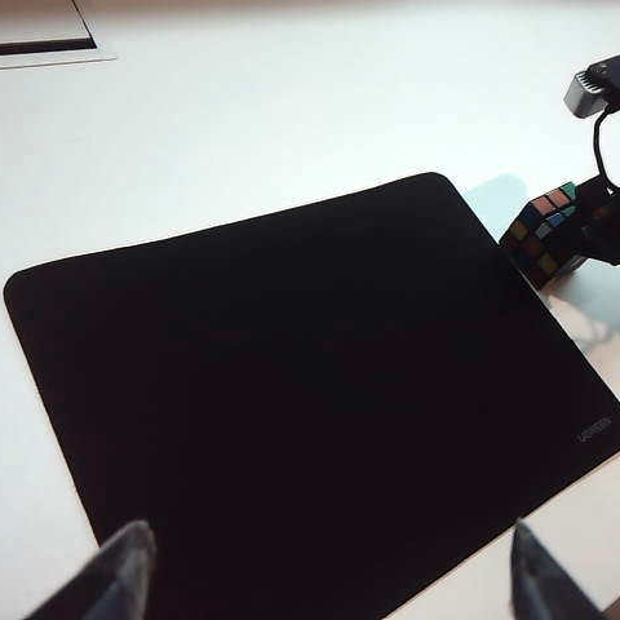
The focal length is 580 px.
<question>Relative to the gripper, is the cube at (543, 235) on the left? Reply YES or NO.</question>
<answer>NO</answer>
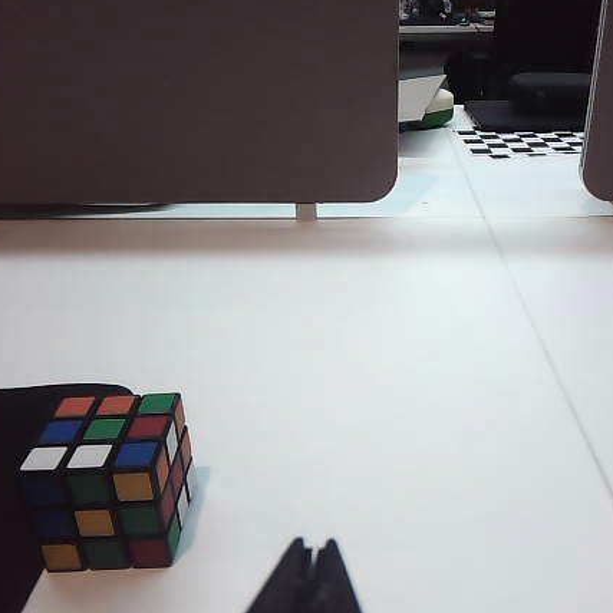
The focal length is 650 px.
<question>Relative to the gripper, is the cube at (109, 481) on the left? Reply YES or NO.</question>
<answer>YES</answer>
